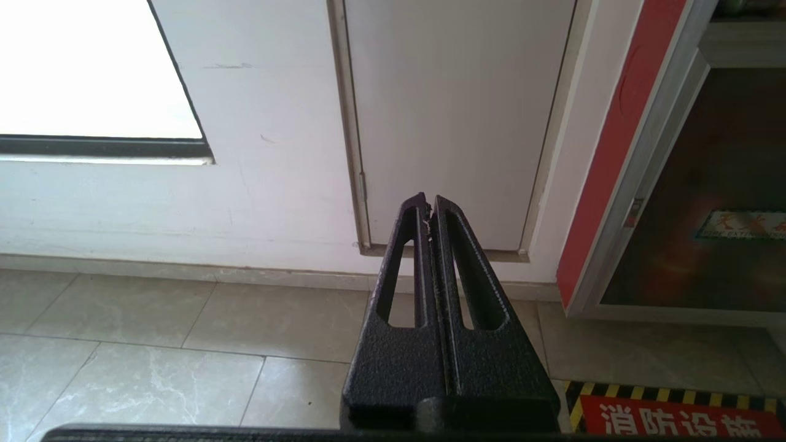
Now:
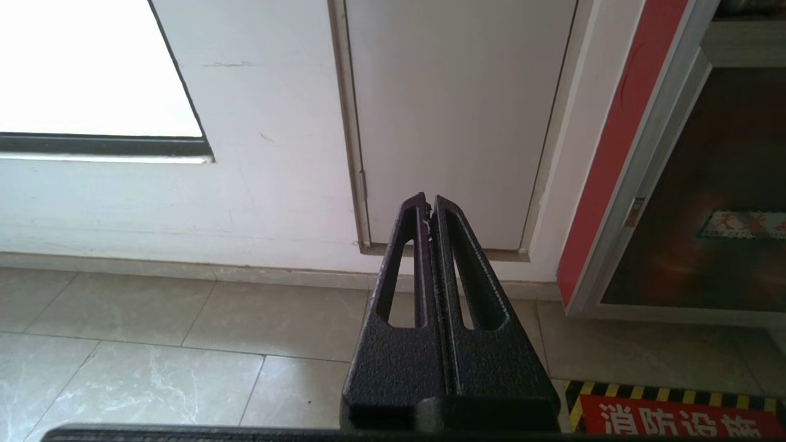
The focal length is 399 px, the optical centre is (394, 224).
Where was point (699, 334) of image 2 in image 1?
[699, 334]
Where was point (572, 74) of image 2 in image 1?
[571, 75]
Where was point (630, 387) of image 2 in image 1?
[630, 387]
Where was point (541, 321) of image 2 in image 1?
[541, 322]
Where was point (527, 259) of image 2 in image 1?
[526, 260]
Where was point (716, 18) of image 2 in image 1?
[714, 19]
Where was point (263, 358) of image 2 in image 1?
[263, 360]
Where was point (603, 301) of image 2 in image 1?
[603, 301]
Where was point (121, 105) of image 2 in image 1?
[121, 107]
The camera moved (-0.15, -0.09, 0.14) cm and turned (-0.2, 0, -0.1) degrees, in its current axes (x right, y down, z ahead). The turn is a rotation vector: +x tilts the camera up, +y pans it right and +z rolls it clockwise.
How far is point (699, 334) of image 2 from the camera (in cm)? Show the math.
In image 1: (699, 334)
Lens distortion: small
Corrected for the turn = (699, 334) rotated by (0.2, 0, 0.1) degrees = (699, 333)
Disparity in y = 333 − 334 = -1 px, too small to triangulate
Depth by eye ≈ 125.2 cm
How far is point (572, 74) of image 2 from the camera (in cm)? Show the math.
In image 1: (571, 75)
Lens distortion: small
Corrected for the turn = (571, 75) rotated by (0.2, 0, 0.1) degrees = (571, 74)
Disparity in x = 571 − 572 = -1 px, too small to triangulate
Depth by eye ≈ 93.0 cm
